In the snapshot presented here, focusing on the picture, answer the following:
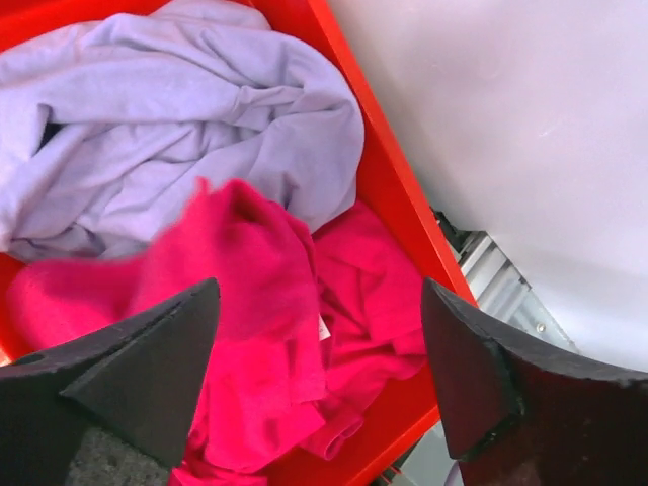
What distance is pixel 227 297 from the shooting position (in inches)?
9.29

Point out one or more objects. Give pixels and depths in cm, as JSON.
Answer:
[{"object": "lilac t-shirt", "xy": [172, 122], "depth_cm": 27.0}, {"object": "red bin", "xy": [385, 177], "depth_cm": 31.8}]

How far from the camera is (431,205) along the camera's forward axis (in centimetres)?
45.8

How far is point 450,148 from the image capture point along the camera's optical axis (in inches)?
14.20

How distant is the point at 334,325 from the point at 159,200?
0.179 m

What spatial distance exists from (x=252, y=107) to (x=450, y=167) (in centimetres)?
19.5

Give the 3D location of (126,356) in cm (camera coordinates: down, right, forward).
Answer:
(2.5, -4.4, 8.4)

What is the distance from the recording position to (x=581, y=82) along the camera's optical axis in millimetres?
231

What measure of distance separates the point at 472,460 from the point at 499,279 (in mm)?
379

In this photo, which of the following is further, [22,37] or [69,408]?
[22,37]

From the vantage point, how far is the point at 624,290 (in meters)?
0.343

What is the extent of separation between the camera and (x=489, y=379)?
84 mm

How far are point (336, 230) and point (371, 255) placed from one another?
3.7 cm

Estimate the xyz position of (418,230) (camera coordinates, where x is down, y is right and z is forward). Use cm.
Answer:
(-0.9, 6.9, 32.0)

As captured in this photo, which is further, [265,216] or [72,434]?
[265,216]

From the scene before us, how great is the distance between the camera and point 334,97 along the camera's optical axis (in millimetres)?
277

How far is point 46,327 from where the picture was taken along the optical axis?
22.5 cm

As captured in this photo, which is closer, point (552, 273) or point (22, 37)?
point (22, 37)
